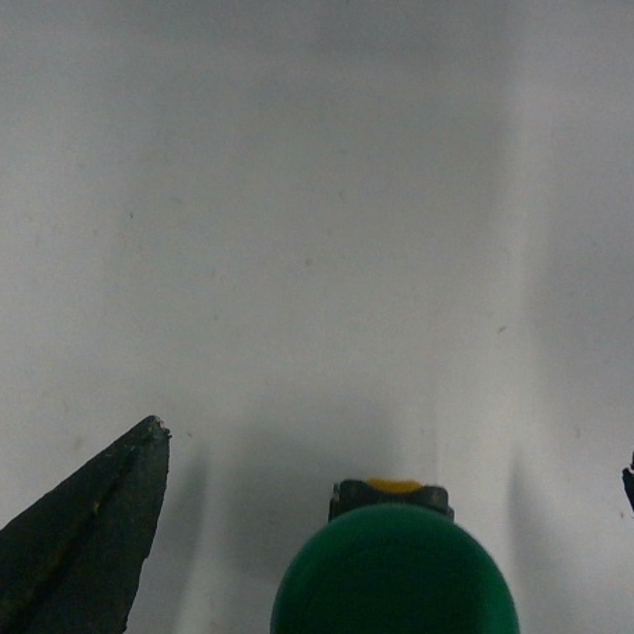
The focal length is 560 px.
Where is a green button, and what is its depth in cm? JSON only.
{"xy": [389, 567], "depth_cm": 8.4}
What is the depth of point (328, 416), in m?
0.171
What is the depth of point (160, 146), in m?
0.199
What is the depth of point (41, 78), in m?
0.207
